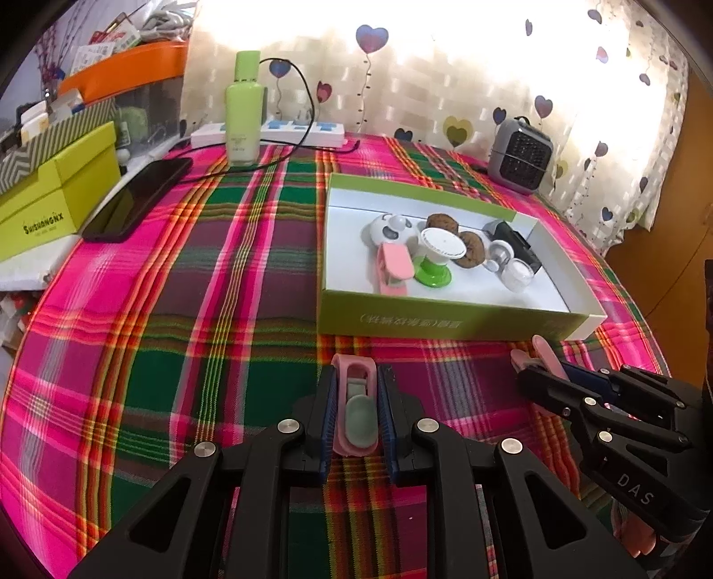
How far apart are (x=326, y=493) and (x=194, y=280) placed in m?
0.154

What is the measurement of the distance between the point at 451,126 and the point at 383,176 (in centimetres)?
35.2

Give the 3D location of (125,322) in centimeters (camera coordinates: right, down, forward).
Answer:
(-15.0, 1.3, 13.2)

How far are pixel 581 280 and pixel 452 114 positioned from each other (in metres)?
0.481

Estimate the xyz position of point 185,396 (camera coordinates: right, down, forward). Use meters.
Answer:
(-0.087, 0.048, 0.115)

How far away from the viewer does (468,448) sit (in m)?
0.070

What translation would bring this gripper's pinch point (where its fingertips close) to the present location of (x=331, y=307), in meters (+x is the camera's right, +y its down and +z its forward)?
(-0.012, -0.033, 0.003)

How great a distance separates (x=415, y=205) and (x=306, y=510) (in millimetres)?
250

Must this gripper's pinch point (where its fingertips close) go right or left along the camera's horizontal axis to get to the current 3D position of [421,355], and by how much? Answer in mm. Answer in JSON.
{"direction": "right", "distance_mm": 38}

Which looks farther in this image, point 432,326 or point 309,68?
point 309,68

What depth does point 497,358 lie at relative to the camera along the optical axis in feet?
0.531

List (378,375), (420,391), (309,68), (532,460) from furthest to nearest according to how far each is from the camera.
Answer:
(309,68) > (420,391) > (378,375) > (532,460)

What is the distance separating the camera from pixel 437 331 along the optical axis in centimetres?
15.5

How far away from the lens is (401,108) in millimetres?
452

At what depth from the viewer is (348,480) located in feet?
0.344

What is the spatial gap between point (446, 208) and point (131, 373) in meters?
0.287

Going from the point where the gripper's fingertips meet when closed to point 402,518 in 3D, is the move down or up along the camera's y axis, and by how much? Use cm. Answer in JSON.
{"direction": "down", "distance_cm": 6.2}

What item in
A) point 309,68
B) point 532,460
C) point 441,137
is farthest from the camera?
point 441,137

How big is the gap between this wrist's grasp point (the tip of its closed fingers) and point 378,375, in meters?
0.023

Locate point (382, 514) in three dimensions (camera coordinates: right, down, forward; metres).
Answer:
(0.012, 0.094, 0.095)

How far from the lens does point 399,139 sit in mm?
481

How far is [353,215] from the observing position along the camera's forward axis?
0.784 feet

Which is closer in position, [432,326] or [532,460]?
[532,460]

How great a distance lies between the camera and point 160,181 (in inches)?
8.86

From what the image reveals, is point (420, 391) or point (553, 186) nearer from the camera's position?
point (420, 391)

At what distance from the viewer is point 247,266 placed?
17.9 centimetres

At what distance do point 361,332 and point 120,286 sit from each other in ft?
0.591
